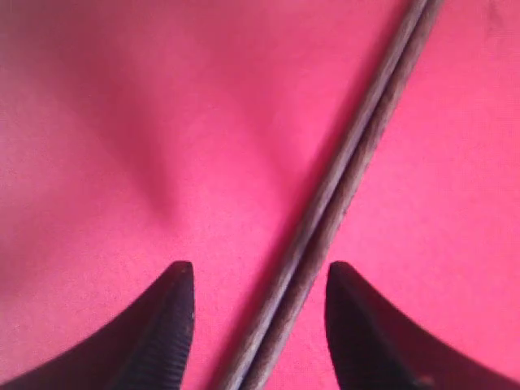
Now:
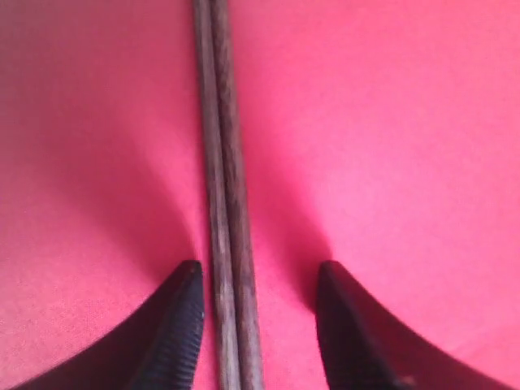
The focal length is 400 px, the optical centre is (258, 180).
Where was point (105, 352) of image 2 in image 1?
on the gripper
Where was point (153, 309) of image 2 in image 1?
on the gripper
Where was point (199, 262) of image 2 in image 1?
on the gripper
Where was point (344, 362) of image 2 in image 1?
on the gripper
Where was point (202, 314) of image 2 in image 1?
on the gripper
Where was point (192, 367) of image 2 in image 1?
on the gripper
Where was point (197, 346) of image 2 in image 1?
on the gripper
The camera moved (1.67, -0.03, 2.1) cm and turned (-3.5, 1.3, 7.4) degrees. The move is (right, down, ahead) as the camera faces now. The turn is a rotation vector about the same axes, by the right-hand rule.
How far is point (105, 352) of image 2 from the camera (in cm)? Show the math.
In image 1: it moves with the camera, so can't triangulate
Depth by eye ≈ 7.1 cm
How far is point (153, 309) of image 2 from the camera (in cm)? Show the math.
In image 1: it moves with the camera, so can't triangulate
Depth by eye ≈ 8.8 cm
